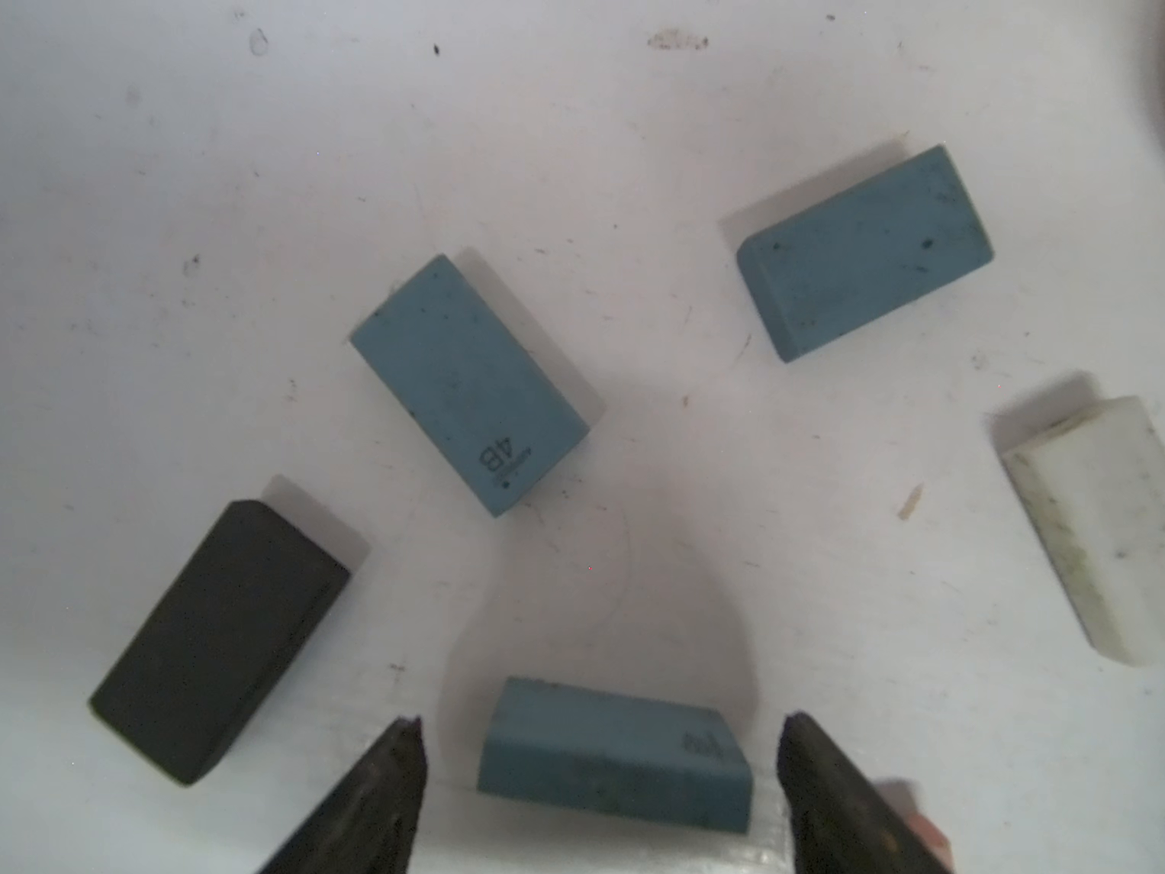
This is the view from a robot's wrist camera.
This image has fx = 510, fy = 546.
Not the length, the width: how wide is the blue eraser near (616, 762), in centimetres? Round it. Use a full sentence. The breadth of the blue eraser near (616, 762) is about 2 centimetres.
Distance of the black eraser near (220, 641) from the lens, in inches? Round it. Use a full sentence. Along the camera's viewing axis, the black eraser near (220, 641) is 4 inches out.
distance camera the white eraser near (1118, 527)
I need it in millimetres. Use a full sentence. From the lens, the white eraser near (1118, 527) is about 99 millimetres away.
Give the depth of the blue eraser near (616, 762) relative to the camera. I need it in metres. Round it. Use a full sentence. Relative to the camera, the blue eraser near (616, 762) sits at a depth of 0.08 metres.
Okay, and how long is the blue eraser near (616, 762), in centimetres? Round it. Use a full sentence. The real-world length of the blue eraser near (616, 762) comes to approximately 4 centimetres.
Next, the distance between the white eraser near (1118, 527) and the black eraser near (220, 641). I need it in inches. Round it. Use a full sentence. A straight line from the white eraser near (1118, 527) to the black eraser near (220, 641) would be 7 inches long.
